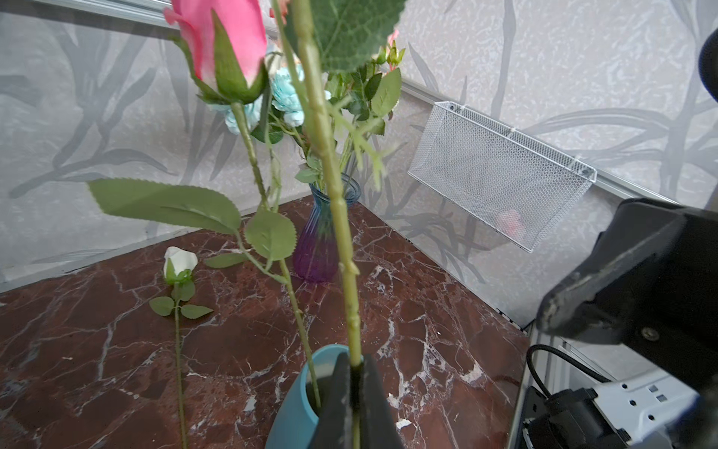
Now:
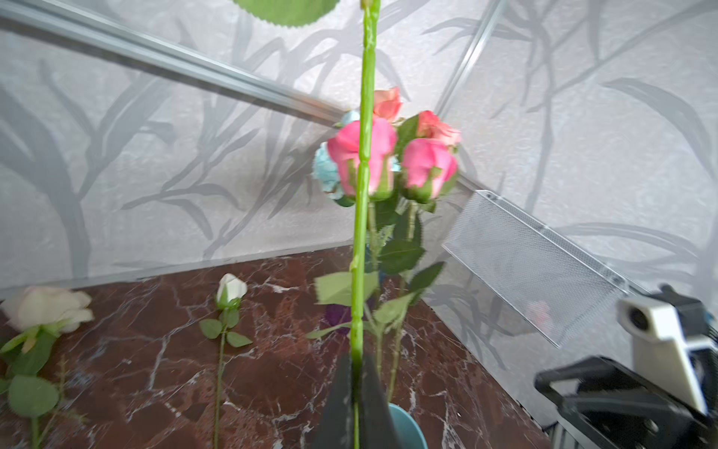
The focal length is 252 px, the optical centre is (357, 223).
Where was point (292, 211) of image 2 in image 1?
[238, 166]
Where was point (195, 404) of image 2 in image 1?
[155, 383]
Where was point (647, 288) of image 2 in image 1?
[616, 174]
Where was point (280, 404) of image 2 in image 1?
[250, 363]
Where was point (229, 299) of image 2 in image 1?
[177, 272]
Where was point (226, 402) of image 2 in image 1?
[189, 373]
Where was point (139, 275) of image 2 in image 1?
[69, 268]
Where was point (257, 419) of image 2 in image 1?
[226, 382]
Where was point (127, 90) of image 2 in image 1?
out of view
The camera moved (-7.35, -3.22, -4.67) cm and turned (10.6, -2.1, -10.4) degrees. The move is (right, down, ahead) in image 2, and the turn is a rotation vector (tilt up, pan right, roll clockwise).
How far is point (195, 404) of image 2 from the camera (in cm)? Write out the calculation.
In image 1: (155, 383)
Lens distortion: small, but non-square pixels can throw off triangulation
Depth ≈ 37.7 cm
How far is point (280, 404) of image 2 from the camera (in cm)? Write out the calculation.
In image 1: (250, 363)
Lens distortion: small, but non-square pixels can throw off triangulation
Depth ≈ 42.3 cm
